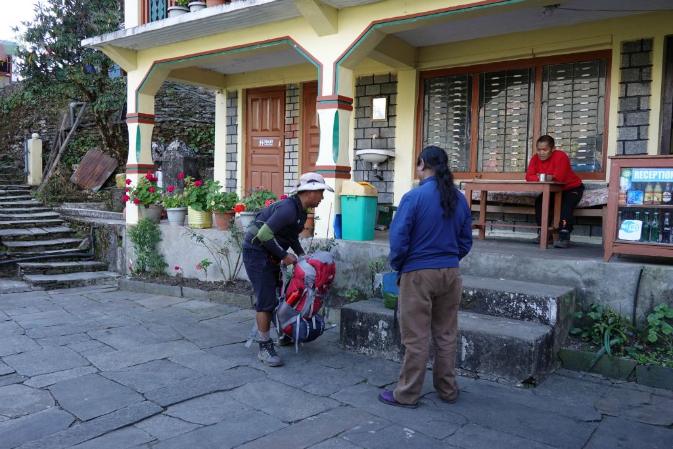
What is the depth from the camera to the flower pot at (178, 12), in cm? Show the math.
Edges: (168, 14), (189, 9)
Real size across the line of sight ≈ 31.1 cm
Apparent size = √((189 - 168)² + (14 - 9)²) = 22 px
Focal length ≈ 540 px
Depth = focal length × real size / apparent size = 540 × 31.1 / 22 = 763.4 cm
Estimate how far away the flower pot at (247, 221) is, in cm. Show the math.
Edges: (245, 211), (245, 231)
Real size across the line of sight ≈ 27.8 cm
Apparent size = 231 - 211 = 20 px
Depth = focal length × real size / apparent size = 540 × 27.8 / 20 = 750.6 cm
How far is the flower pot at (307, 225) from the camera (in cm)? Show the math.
Edges: (311, 213), (306, 237)
Real size across the line of sight ≈ 33.0 cm
Apparent size = √((311 - 306)² + (237 - 213)²) = 25 px
Depth = focal length × real size / apparent size = 540 × 33.0 / 25 = 712.8 cm
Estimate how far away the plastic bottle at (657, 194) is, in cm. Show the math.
Edges: (658, 182), (657, 204)
Real size across the line of sight ≈ 19.5 cm
Apparent size = √((658 - 657)² + (204 - 182)²) = 22 px
Depth = focal length × real size / apparent size = 540 × 19.5 / 22 = 478.6 cm
